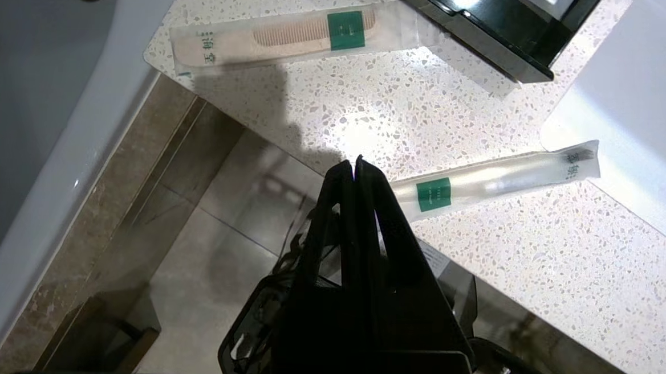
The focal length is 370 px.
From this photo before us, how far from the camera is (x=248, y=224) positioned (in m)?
1.226

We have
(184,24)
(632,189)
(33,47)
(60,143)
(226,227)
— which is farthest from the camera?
(226,227)

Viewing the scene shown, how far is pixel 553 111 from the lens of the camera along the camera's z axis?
0.321 metres

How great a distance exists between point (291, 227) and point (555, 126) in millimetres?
992

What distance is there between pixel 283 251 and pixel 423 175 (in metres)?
0.987

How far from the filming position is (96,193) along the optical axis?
55.9cm

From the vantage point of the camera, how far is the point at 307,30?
0.978ft

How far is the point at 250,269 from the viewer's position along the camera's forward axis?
4.071 ft

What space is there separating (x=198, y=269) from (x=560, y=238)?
1.132 metres

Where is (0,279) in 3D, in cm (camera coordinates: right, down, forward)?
(-51.9, 14.4, 55.6)

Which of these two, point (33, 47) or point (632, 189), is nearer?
point (632, 189)

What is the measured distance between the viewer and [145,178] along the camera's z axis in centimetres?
56.1

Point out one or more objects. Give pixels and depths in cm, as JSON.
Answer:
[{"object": "comb packet", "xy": [294, 35], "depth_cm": 29.8}, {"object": "counter", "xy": [357, 113], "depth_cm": 31.5}, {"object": "toothbrush packet", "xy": [494, 178], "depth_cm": 31.5}]

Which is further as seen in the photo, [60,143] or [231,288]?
[231,288]

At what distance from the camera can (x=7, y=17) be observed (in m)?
0.848

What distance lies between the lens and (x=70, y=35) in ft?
2.823

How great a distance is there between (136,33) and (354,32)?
363 millimetres

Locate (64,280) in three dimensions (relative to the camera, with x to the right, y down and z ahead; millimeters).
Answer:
(-436, 152, 582)
